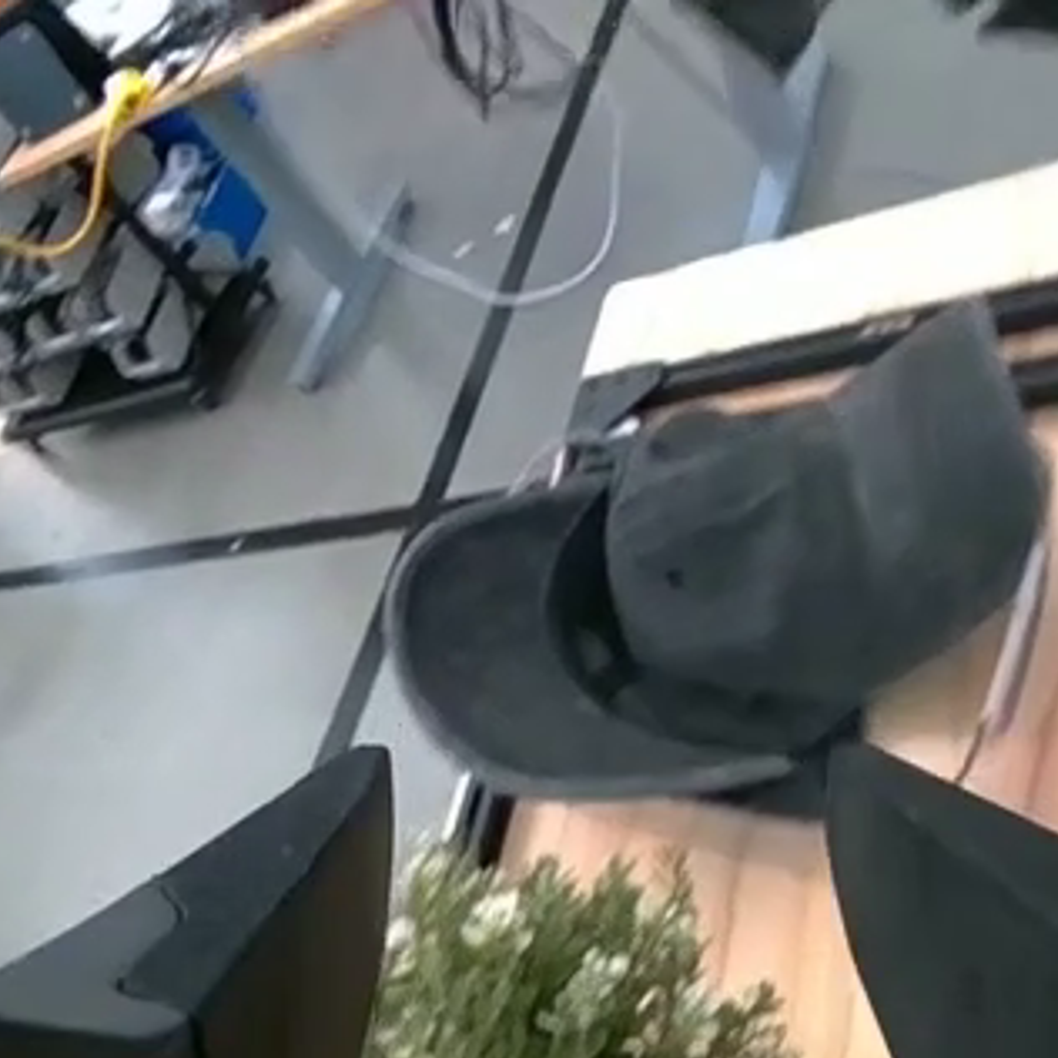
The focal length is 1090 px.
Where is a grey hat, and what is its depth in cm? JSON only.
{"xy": [661, 614], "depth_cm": 48.8}
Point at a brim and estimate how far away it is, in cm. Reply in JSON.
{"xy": [503, 704], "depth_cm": 46.9}
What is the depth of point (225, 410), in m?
3.06
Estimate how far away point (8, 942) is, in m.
2.19
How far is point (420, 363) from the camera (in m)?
2.67
